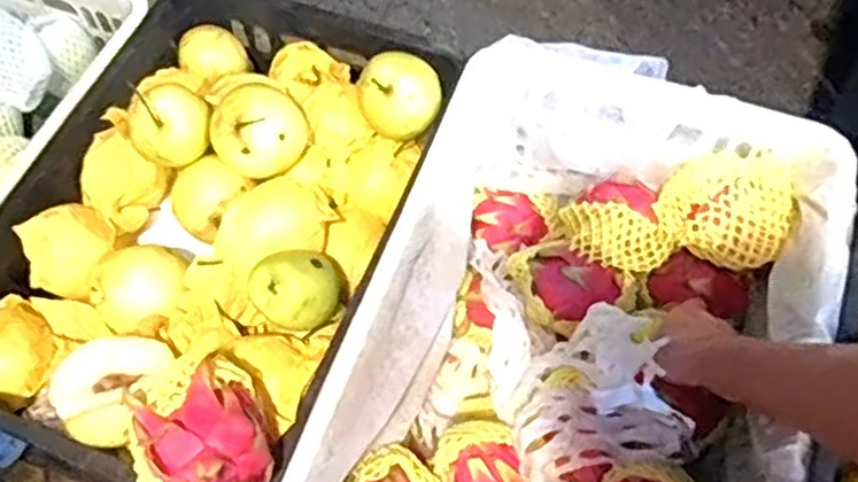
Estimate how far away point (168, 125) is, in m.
0.652
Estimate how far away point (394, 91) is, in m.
0.655
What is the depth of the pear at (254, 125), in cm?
66.2
